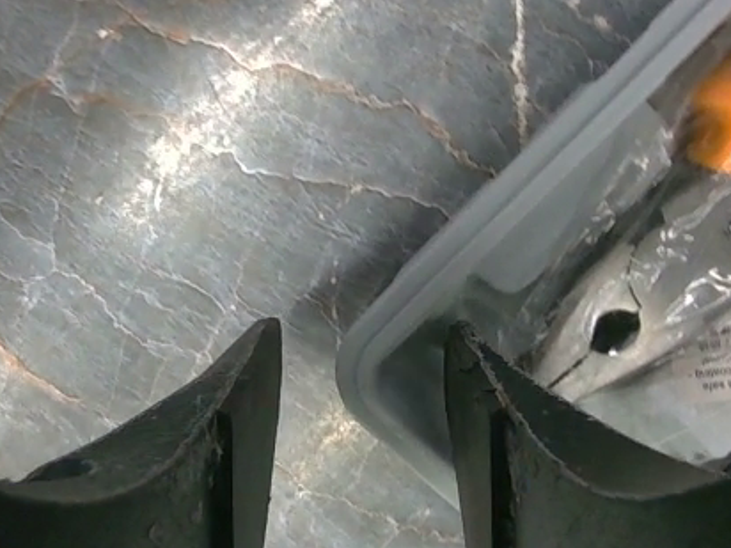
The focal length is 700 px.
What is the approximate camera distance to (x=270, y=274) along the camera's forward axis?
0.522 feet

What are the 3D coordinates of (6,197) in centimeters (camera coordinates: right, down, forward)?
(-8.3, -1.8, 16.0)

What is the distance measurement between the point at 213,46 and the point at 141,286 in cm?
5.8

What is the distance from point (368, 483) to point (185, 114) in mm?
97

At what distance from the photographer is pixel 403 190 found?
0.494ft

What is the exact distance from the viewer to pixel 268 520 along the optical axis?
0.178 m

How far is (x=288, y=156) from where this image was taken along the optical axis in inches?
5.95

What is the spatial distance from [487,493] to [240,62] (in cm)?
10.1

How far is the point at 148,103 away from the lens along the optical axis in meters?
0.151

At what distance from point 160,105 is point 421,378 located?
0.081 m

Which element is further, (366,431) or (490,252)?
(366,431)

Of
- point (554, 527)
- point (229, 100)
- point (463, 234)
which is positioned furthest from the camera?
point (229, 100)

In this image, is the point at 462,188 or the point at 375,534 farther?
the point at 375,534

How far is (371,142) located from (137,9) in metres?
0.057

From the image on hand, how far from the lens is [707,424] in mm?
136

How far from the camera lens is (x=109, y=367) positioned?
0.170 m

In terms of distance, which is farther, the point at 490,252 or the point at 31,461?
the point at 31,461

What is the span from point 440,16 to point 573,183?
0.045 m

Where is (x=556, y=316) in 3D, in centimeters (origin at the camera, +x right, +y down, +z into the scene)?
(3.7, 0.8, 13.4)

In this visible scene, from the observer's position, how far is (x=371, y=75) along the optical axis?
0.474ft

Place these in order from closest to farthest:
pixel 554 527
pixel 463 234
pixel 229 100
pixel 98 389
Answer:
pixel 554 527 → pixel 463 234 → pixel 229 100 → pixel 98 389

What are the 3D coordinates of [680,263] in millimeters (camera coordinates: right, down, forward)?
(58, -2, 127)

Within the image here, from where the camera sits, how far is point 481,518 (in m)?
0.100
